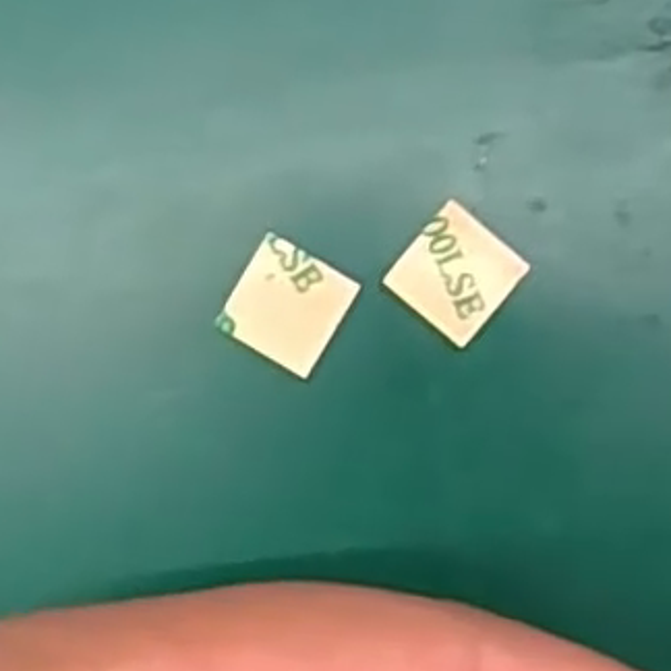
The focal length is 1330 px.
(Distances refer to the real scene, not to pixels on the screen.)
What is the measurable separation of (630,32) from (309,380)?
2.65 inches

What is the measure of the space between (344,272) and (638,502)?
54 mm

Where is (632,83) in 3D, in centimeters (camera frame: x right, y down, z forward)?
(4.2, -3.6, 19.0)

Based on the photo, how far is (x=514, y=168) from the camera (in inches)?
7.49

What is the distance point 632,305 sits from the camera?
19.1cm

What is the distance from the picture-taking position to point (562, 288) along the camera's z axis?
19.0cm

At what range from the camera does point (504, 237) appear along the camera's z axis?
19.0 cm

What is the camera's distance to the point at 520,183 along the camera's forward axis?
190 mm

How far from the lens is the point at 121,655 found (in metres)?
0.124

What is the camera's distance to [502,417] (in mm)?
190

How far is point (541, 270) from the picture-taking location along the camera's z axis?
0.625 ft

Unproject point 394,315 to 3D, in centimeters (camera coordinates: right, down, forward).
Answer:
(0.8, -0.3, 18.9)

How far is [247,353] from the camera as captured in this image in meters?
0.190

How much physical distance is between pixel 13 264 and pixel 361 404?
53mm

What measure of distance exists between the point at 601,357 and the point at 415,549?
0.039 m

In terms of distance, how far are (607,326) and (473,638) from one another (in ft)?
0.221

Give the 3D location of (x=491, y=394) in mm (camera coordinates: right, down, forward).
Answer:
(23, 8, 190)
